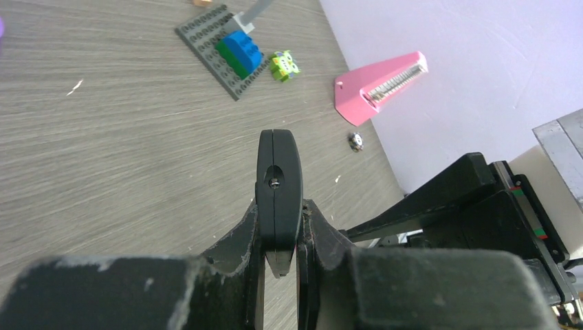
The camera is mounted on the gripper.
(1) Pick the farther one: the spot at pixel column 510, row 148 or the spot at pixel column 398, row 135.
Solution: The spot at pixel column 398, row 135.
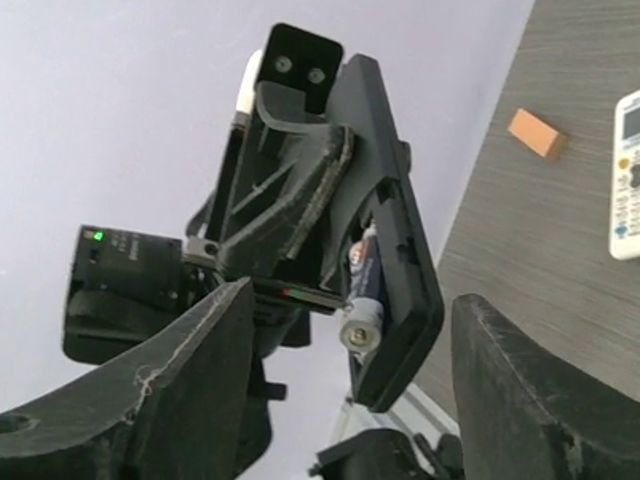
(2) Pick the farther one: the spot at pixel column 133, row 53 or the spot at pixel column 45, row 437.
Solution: The spot at pixel column 133, row 53.
